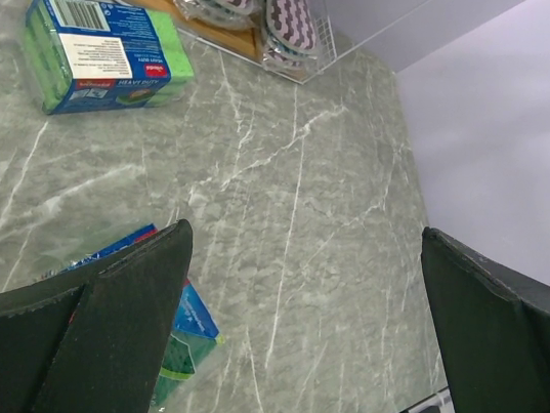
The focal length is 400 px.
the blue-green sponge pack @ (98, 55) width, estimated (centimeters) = 9
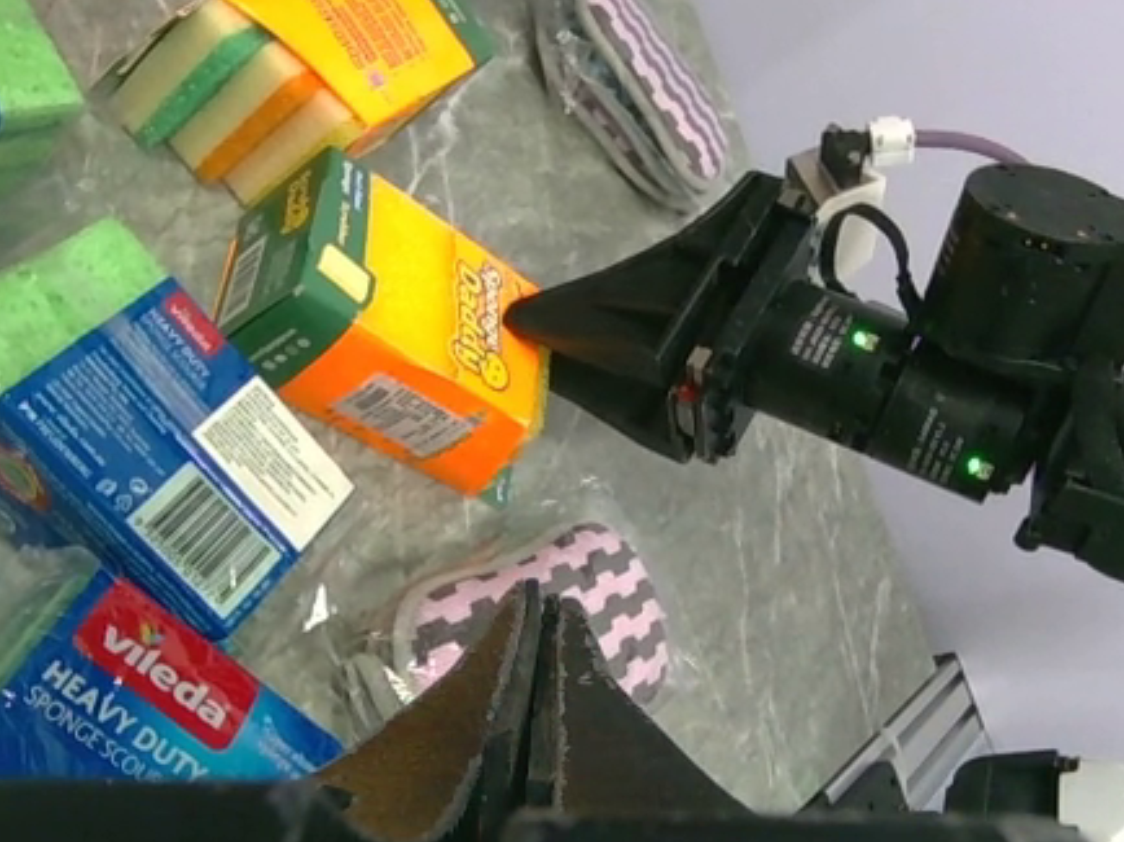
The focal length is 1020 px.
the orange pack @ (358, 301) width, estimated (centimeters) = 9
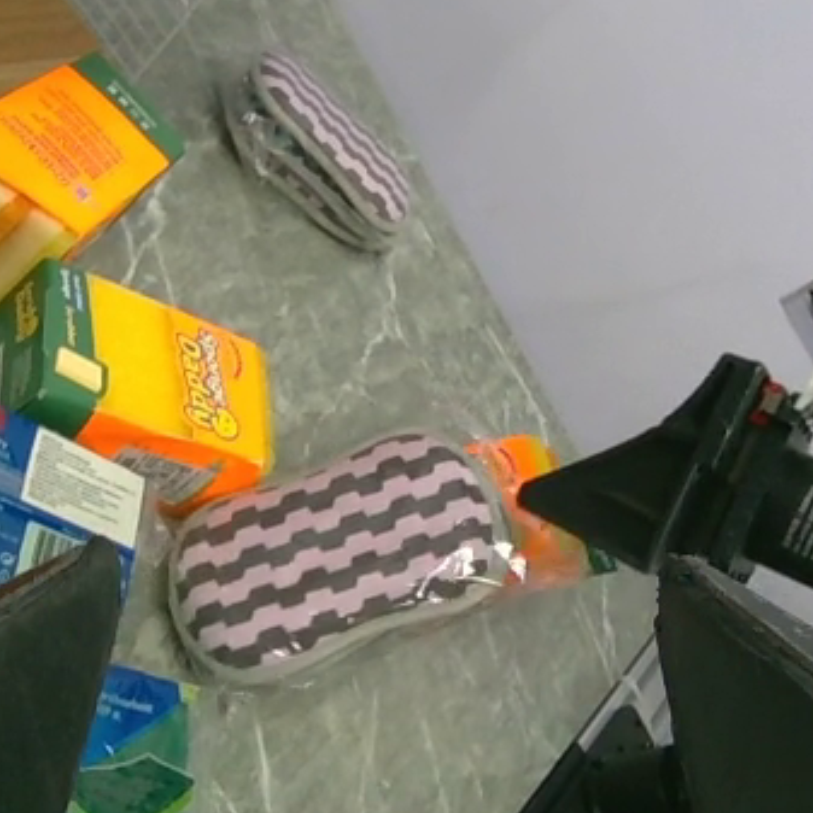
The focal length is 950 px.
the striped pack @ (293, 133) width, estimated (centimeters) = 8
